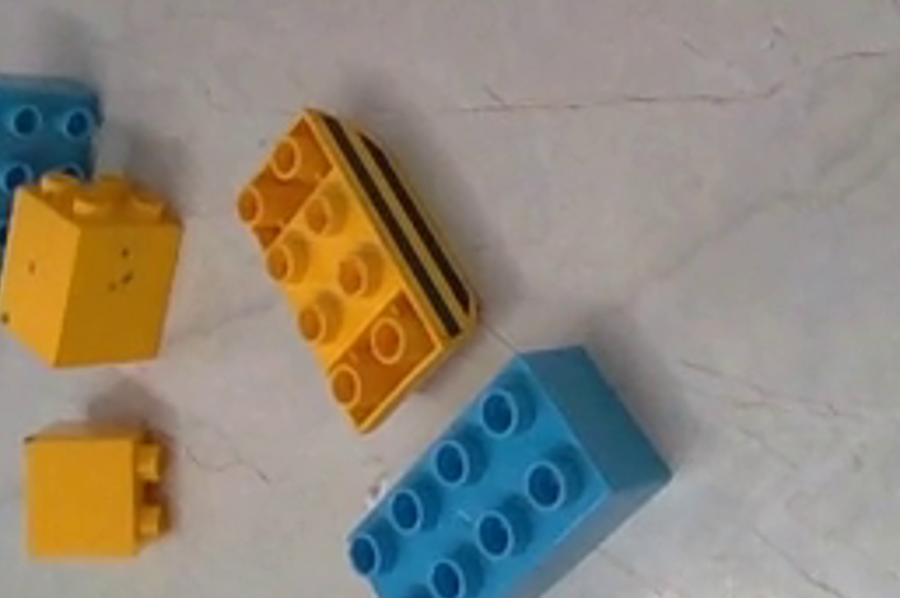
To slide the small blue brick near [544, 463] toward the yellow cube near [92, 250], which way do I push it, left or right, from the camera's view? left
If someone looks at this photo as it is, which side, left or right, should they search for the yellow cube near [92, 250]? left
